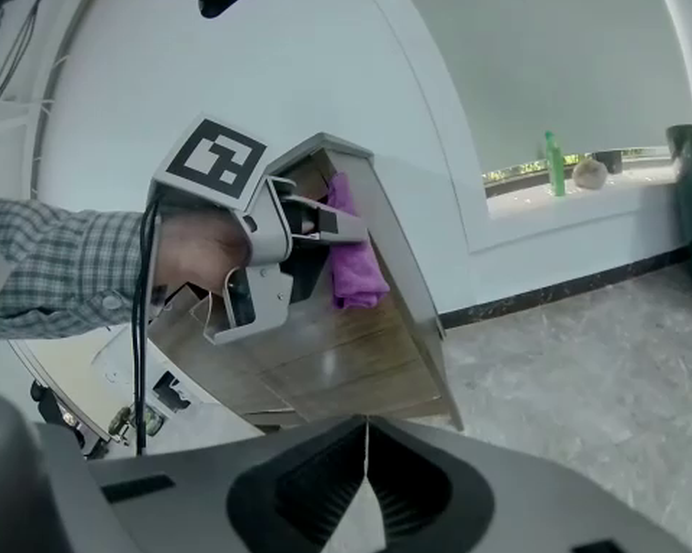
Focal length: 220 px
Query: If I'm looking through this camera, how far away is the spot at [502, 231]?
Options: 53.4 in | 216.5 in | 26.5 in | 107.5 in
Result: 26.5 in
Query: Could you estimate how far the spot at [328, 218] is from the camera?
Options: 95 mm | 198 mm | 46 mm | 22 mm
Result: 198 mm
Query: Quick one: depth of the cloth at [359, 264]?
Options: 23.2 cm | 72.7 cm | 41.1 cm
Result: 23.2 cm
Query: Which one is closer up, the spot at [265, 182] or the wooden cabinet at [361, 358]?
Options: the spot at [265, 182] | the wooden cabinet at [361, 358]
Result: the spot at [265, 182]
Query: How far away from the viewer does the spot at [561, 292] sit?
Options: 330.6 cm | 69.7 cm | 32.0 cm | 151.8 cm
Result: 69.7 cm
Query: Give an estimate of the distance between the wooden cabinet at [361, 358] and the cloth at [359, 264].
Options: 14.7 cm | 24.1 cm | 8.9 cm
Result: 24.1 cm
